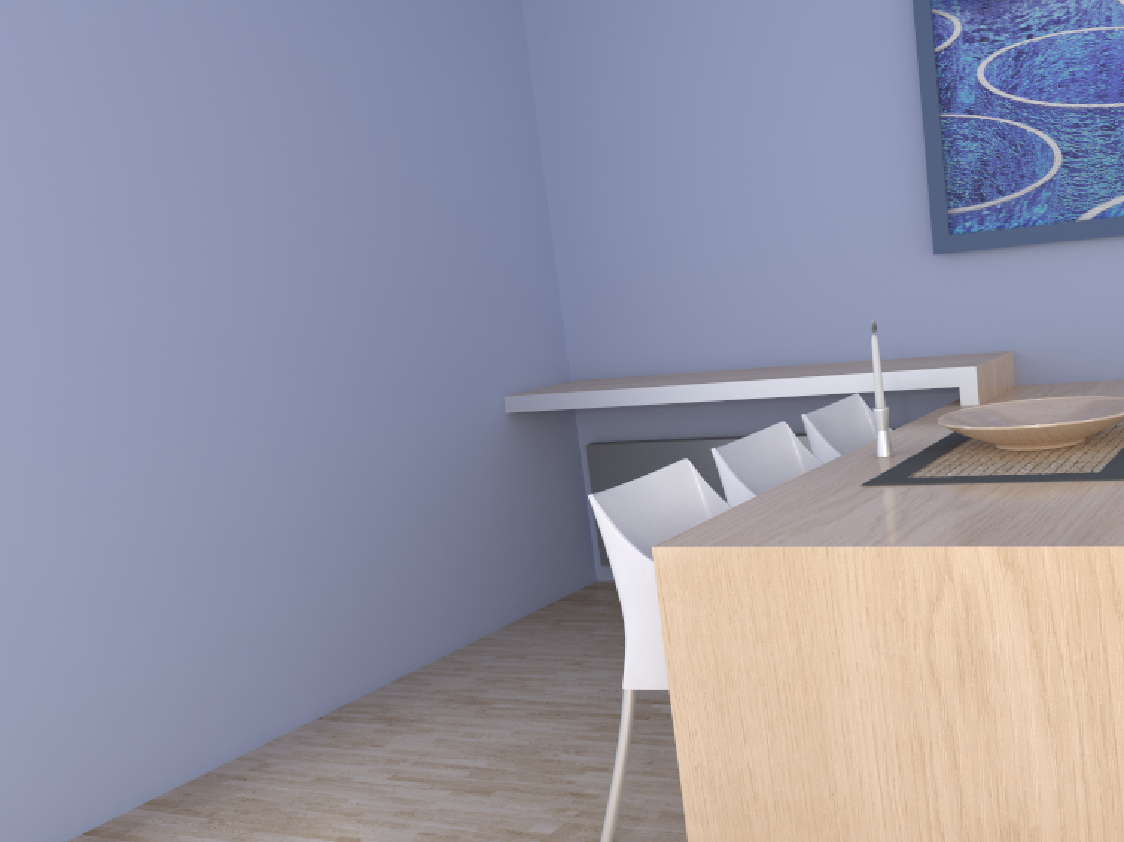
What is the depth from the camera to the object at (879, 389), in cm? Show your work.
Edges: (874, 322), (883, 457)
Physical span across the view ≈ 34.3 cm
Span in the image = √((883 − 874)² + (457 − 322)²) = 135 px
Focal length ≈ 1320 px
Depth = focal length × physical span / span in the image = 1320 × 34.3 / 135 = 335.4 cm
